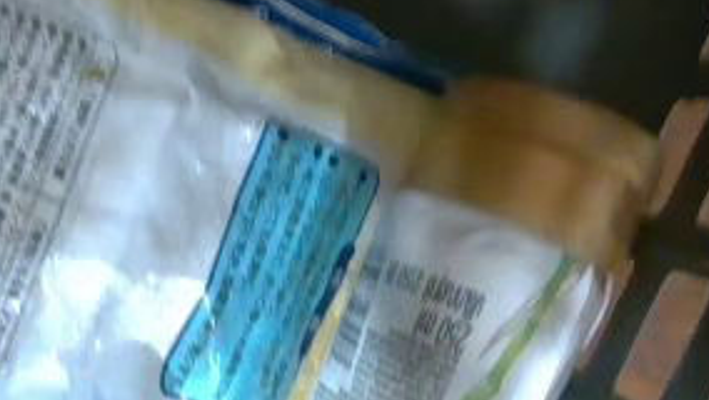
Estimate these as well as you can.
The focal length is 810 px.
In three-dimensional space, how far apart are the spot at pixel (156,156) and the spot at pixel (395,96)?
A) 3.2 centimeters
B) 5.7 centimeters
B
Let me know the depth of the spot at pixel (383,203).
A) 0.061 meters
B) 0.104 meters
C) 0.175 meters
C
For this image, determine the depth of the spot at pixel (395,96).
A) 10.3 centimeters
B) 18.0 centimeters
B
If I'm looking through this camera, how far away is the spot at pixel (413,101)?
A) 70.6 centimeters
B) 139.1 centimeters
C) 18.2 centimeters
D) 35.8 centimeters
C
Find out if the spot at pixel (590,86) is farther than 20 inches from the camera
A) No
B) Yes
A
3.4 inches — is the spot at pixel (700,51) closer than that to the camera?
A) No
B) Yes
A
